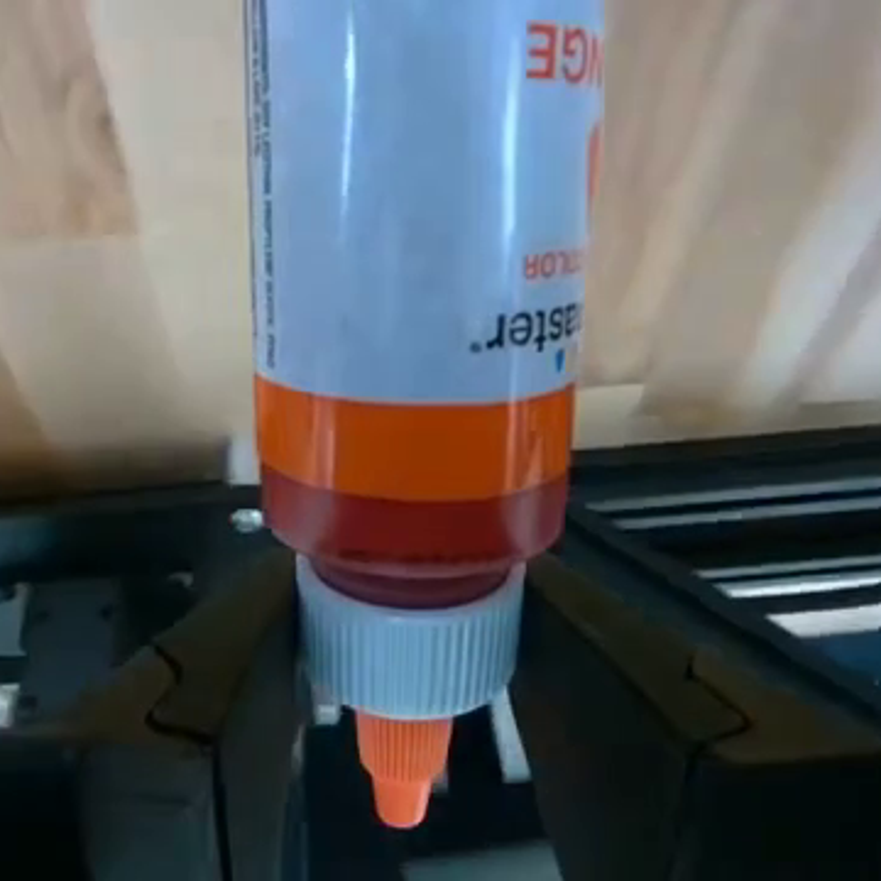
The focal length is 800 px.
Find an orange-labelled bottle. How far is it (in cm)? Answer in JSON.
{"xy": [417, 272], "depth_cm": 7.0}
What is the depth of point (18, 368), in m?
0.210
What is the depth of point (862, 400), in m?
0.254
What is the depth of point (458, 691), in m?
0.087
